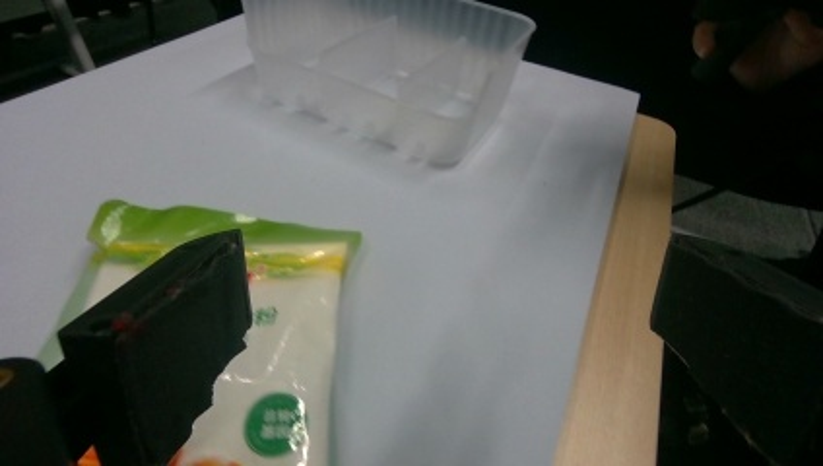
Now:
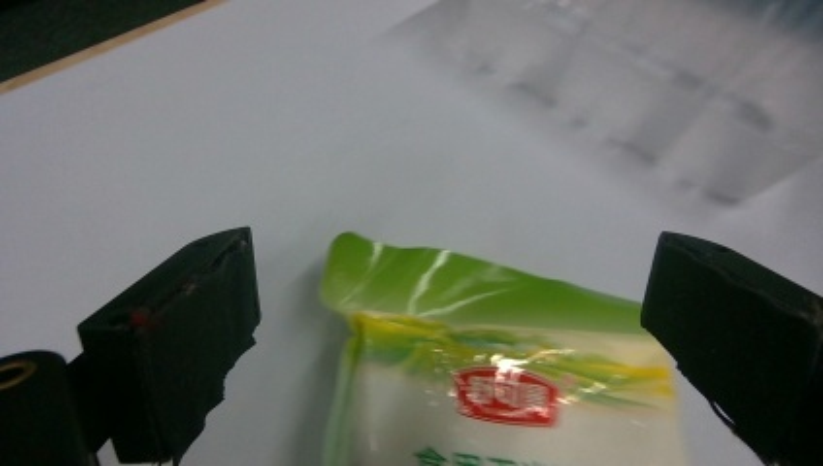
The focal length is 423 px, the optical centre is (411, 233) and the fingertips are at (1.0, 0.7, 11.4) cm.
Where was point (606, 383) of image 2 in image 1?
[291, 267]
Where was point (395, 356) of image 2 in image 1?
[129, 260]
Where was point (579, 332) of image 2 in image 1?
[281, 244]
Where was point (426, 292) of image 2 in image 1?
[173, 230]
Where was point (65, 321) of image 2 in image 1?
out of view
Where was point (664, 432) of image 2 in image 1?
[317, 287]
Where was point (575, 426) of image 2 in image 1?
[257, 290]
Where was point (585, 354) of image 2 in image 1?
[278, 253]
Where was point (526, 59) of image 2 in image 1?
[297, 93]
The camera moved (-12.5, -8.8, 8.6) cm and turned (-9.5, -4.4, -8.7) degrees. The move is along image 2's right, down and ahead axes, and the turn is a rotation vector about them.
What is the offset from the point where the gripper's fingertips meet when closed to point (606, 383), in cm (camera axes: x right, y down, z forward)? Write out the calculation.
Same point in image 1: (291, 267)
Lens distortion: small
Corrected for the turn = (291, 267) rotated by (9.5, 4.4, 8.7) degrees = (327, 181)
Parallax in x = 327 - 606 = -279 px
Pixels from centre = 327 - 411 = -84 px
Depth = (focal length × move right - pixels from centre × move ahead) / parallax = (423 × (-12.5) - (-84) × 8.6) / (-279) = (-5287.5 - (-722.4)) / (-279) = -4565.1 / (-279) = 16.4 cm
Right of the camera = (x - centre x) × depth / focal length = (606 - 411) × 16.4 / 423 = 7.6 cm
Down from the camera = (y - centre y) × depth / focal length = (383 - 233) × 16.4 / 423 = 5.8 cm
Offset = (right, down, depth) - fingertips = (7.6, 5.8, 16.4) - (1.0, 0.7, 11.4) = (6.6, 5.1, 5.0) cm
Between the fingers? no
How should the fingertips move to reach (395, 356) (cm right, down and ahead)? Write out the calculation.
Same point in image 1: (129, 260)
Lens distortion: small
Corrected for the turn = (129, 260) rotated by (9.5, 4.4, 8.7) degrees = (175, 151)
Parallax in x = 175 - 395 = -220 px
Pixels from centre = 175 - 411 = -236 px
Depth = (focal length × move right - pixels from centre × move ahead) / parallax = (423 × (-12.5) - (-236) × 8.6) / (-220) = (-5287.5 - (-2029.6)) / (-220) = -3257.9 / (-220) = 14.8 cm
Right of the camera = (x - centre x) × depth / focal length = (395 - 411) × 14.8 / 423 = -0.6 cm
Down from the camera = (y - centre y) × depth / focal length = (356 - 233) × 14.8 / 423 = 4.3 cm
Offset = (right, down, depth) - fingertips = (-0.6, 4.3, 14.8) - (1.0, 0.7, 11.4) = (-1.6, 3.6, 3.4) cm
Between the fingers? no
